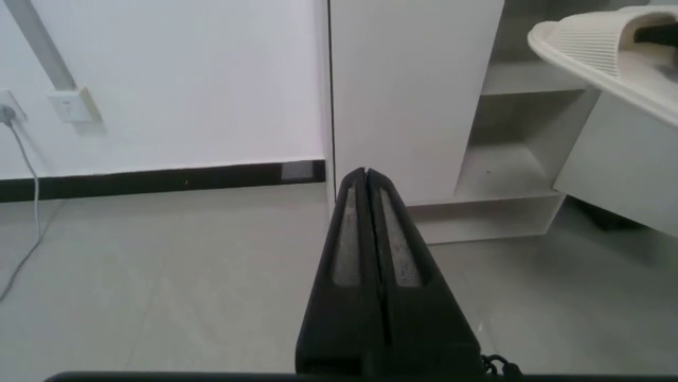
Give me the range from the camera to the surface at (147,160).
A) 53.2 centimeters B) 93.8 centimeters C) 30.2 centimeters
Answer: B)
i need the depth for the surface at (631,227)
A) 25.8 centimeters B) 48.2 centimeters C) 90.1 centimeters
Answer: C)
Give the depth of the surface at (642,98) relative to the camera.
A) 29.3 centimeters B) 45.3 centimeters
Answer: A)
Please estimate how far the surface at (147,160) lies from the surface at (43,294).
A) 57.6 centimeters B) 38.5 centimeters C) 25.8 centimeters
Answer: B)
